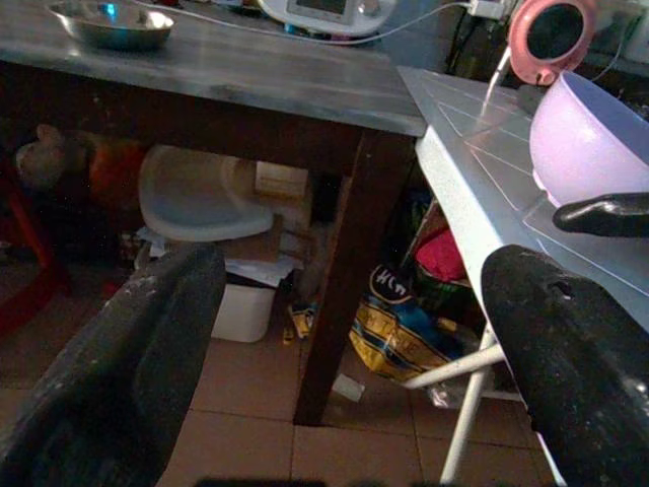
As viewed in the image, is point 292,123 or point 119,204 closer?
point 292,123

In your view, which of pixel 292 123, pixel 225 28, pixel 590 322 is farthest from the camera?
pixel 225 28

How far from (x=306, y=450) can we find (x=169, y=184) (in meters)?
0.650

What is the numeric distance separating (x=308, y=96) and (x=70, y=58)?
24.5 centimetres

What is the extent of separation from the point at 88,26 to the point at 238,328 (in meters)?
0.653

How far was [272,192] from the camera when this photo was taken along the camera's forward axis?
1.035 metres

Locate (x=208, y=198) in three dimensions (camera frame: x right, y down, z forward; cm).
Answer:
(-27.7, -10.2, 94.3)

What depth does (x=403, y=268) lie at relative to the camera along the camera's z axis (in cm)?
97.9

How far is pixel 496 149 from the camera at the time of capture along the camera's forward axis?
43.5 centimetres

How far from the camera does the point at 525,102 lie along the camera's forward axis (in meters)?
0.603

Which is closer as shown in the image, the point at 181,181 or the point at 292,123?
the point at 292,123

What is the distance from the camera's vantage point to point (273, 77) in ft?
1.594

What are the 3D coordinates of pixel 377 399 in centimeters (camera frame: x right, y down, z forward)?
(10.6, 34.4, 90.7)

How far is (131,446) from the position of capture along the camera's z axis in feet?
0.200

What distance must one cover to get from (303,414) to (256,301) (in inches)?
9.75

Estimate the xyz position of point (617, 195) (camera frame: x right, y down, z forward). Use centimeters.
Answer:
(15.7, -2.6, 22.4)

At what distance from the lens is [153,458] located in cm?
6.6

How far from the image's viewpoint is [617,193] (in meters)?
0.227

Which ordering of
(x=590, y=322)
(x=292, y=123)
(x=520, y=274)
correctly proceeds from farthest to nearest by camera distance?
(x=292, y=123) → (x=520, y=274) → (x=590, y=322)

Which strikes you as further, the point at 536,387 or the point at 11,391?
the point at 11,391

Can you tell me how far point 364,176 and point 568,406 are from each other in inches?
17.69

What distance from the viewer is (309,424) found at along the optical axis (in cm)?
83.7

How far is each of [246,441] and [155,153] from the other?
70.5 cm
